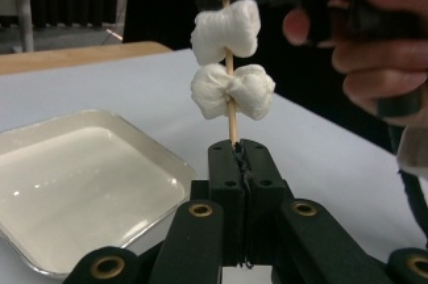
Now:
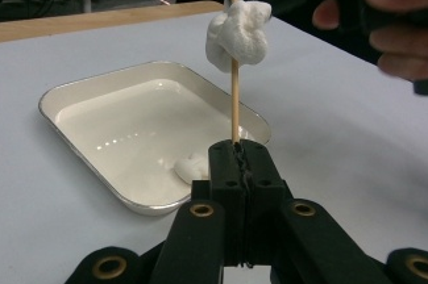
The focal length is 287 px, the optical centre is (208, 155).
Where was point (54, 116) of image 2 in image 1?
out of view
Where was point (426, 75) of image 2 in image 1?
moved
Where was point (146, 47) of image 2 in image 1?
[79, 93]
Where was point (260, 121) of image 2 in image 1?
[188, 170]
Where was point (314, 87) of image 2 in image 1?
[245, 130]
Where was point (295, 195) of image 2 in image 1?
hidden
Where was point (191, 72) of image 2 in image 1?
[122, 121]
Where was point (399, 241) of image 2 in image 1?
hidden
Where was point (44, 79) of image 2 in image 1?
out of view
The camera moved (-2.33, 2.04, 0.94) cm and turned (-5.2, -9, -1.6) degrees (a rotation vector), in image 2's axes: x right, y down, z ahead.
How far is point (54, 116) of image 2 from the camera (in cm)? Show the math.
Same point in image 1: out of view, so can't triangulate
Depth by eye ≈ 23.1 cm
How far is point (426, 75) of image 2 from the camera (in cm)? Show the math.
Same point in image 1: it moved, so can't triangulate
Depth by eye ≈ 18.4 cm
